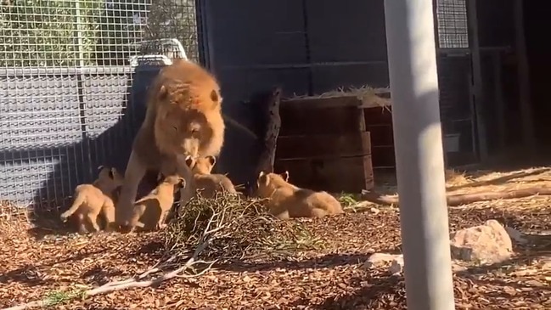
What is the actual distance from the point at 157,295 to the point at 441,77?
7.35 metres

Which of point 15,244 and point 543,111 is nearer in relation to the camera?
point 15,244

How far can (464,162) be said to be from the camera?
10781 millimetres

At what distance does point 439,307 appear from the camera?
9.34 ft

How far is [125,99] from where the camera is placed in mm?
8281

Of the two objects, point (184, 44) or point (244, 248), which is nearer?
point (244, 248)

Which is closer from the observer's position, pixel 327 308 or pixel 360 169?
pixel 327 308

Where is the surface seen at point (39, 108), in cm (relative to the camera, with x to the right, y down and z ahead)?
(-219, -43, 762)

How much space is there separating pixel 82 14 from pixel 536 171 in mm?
5336

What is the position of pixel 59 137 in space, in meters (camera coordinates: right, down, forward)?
(-2.04, -0.17, 7.77)

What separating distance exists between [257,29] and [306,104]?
3.98 ft

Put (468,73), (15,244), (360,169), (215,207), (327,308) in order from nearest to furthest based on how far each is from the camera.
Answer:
(327,308) < (215,207) < (15,244) < (360,169) < (468,73)

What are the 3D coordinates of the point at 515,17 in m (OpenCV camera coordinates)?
(3.55, -2.03, 12.13)

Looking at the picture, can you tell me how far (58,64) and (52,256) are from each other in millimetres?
2592

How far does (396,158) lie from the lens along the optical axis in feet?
9.48

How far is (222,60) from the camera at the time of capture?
9.01 m

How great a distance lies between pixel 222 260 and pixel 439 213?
2404 millimetres

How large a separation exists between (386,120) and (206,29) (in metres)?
2.39

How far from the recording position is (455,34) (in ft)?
37.5

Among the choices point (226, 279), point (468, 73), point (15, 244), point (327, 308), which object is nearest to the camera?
point (327, 308)

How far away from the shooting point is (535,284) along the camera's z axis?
3.79 m

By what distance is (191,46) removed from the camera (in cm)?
886

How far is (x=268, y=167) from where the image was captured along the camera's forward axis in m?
8.61
